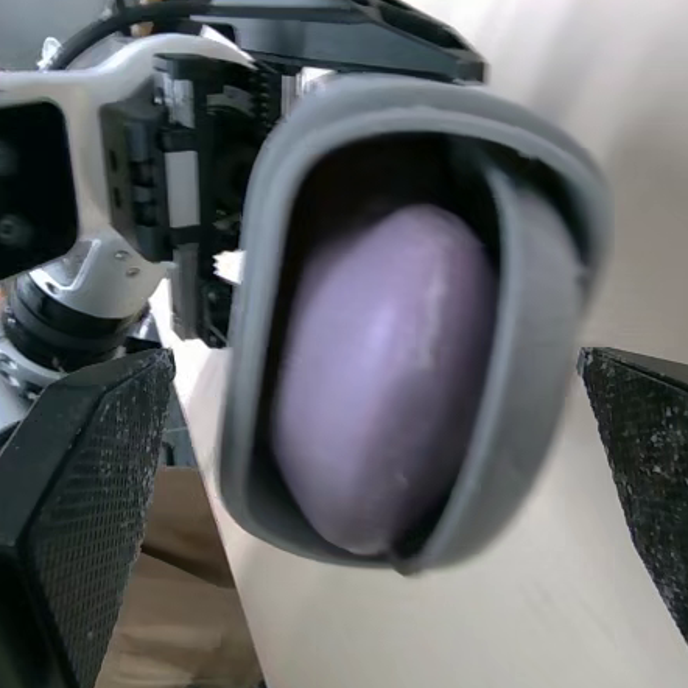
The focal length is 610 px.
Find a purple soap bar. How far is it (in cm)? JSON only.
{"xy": [394, 307], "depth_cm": 6.2}
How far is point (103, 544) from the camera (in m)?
0.070
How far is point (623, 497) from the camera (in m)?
0.086
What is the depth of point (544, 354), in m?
0.064
